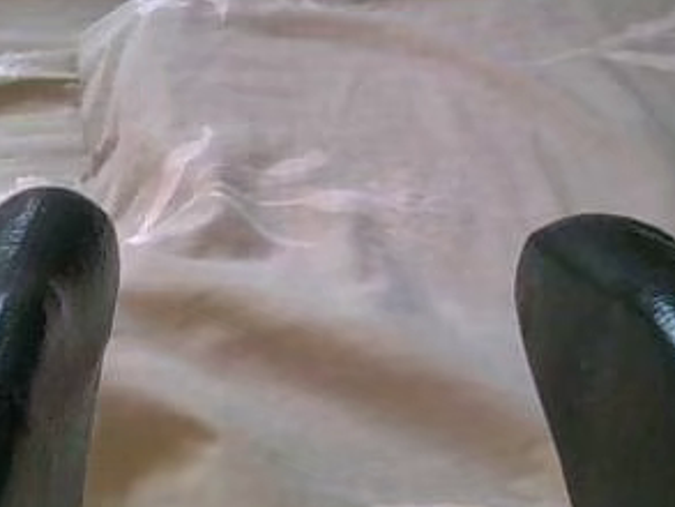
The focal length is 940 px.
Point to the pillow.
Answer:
(431, 148)

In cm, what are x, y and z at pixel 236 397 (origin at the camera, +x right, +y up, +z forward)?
(-3.6, -5.0, 32.0)

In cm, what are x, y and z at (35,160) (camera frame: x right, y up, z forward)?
(-19.6, 6.0, 58.2)

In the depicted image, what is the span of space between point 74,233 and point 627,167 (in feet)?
1.234

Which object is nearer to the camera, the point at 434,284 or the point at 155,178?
the point at 434,284

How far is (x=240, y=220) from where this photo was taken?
393mm

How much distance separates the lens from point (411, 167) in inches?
17.13

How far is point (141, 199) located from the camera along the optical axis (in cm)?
43.1

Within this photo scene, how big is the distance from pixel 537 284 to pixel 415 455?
0.687 ft

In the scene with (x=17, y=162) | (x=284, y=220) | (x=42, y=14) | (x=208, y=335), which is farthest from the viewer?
(x=42, y=14)

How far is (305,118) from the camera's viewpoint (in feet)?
1.525

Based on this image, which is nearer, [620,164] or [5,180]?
[620,164]

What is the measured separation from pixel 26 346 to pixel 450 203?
13.94 inches

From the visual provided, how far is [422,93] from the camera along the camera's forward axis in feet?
1.581

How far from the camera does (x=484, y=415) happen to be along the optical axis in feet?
1.044

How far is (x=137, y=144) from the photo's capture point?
1.525 feet

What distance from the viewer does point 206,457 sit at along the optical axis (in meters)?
0.303
